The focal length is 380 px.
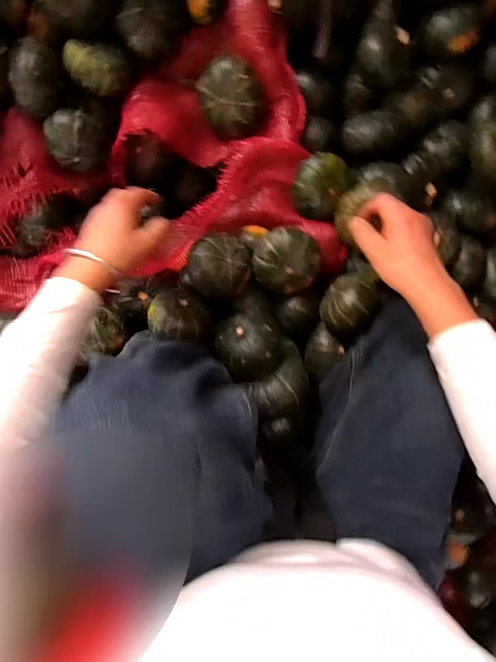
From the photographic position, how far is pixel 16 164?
0.565m

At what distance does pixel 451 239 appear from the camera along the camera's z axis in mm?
606

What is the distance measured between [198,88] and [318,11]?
201mm

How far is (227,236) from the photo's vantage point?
21.88 inches

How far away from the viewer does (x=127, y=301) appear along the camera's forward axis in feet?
1.969

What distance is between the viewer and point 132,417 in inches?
9.66

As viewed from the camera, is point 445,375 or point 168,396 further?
point 445,375

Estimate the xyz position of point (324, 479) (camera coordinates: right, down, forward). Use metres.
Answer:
(0.096, 0.187, 0.484)

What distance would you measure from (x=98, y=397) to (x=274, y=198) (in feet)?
1.453

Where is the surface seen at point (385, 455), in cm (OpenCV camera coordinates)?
(17.0, 15.4, 47.5)

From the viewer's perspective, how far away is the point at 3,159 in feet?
1.867

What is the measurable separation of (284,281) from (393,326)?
0.169m

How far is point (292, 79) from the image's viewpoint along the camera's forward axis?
57.2 cm

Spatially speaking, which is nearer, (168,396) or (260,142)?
(168,396)

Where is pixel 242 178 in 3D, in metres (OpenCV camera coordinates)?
(-0.009, -0.229, 0.579)

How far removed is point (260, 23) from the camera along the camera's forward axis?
0.548 metres

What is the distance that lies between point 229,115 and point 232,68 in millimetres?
60

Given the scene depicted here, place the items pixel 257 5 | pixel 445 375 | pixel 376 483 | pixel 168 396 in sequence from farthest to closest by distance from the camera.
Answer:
pixel 257 5 > pixel 376 483 > pixel 445 375 > pixel 168 396

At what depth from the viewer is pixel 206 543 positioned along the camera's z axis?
1.008 ft

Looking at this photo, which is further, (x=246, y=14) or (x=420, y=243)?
(x=246, y=14)

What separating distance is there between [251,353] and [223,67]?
40.8 centimetres

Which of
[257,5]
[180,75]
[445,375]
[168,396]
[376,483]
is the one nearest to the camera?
[168,396]

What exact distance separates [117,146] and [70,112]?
0.237 feet
